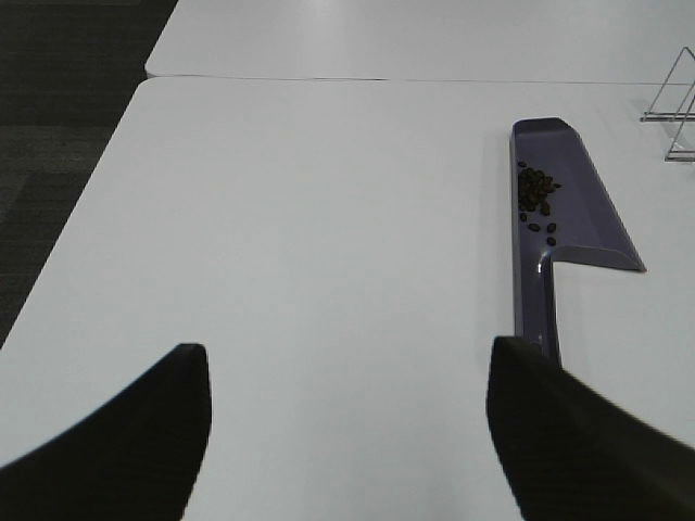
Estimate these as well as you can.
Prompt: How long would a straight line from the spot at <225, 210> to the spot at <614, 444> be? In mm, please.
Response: Just about 463 millimeters.

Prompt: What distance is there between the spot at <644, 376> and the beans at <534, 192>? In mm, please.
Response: Best guess: 192 millimeters.

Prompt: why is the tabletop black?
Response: the tabletop is actually white, not black.

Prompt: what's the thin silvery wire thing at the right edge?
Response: part of a metal wire rack

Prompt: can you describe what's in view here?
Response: a mostly empty white table takes up most of the view, with a dark scoop or dustpan on the right holding a small pile of dark beans. part of a metal wire rack shows at the right edge, and there's dark flooring at the upper left. two black gripper fingers poke in from the bottom.

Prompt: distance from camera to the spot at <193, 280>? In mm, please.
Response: Its depth is about 455 millimeters.

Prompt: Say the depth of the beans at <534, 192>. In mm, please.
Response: Estimated at 521 millimeters.

